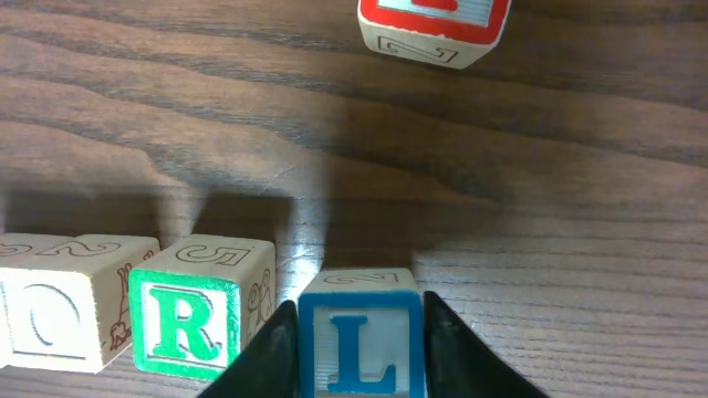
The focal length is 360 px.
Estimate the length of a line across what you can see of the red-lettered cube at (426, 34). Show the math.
Real size ~ 3.1 cm
Edge pixels: (362, 34), (501, 34)
Size in the image = 501 - 362 = 139 px
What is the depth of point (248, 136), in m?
0.112
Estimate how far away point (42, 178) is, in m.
0.121
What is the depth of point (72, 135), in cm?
11.7
